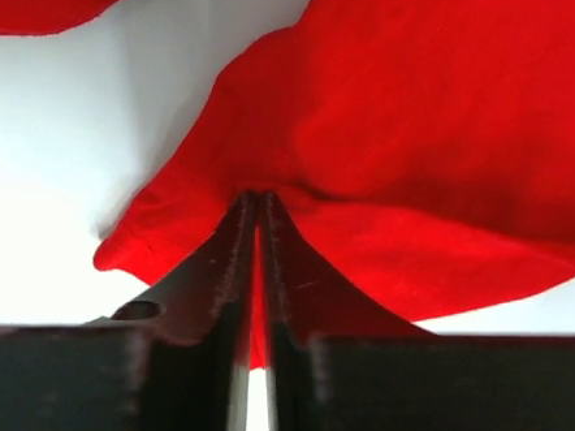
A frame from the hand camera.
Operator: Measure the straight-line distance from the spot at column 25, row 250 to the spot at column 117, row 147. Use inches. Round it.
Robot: 2
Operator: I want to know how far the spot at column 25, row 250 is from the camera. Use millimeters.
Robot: 148
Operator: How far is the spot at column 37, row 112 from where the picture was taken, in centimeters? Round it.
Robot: 12
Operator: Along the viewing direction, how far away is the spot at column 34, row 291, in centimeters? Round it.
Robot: 16
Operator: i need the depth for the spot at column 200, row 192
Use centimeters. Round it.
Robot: 14
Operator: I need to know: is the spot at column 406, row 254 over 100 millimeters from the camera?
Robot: yep
